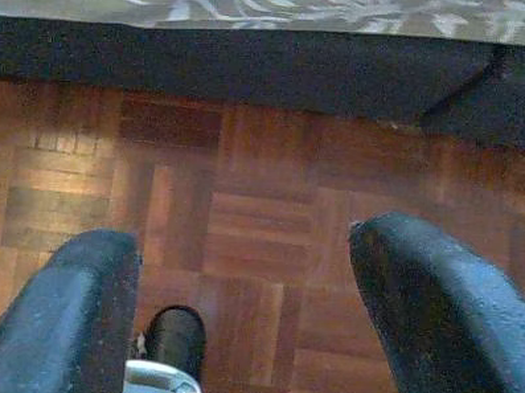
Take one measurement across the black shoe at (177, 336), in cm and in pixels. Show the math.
Physical span ≈ 7.3 cm
Endpoints: (150, 325), (204, 348)
Span in the image = √((204 − 150)² + (348 − 325)²) = 59 px
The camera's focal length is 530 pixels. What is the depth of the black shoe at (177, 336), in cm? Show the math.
Depth = focal length × physical span ÷ span in the image = 530 × 7.3 ÷ 59 = 65.6 cm
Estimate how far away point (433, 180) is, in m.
0.684
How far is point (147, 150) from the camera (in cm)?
66.9
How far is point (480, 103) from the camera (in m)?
0.478
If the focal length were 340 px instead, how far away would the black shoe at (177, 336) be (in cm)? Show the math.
Depth = focal length × physical span ÷ span in the image = 340 × 7.3 ÷ 59 = 42.1 cm
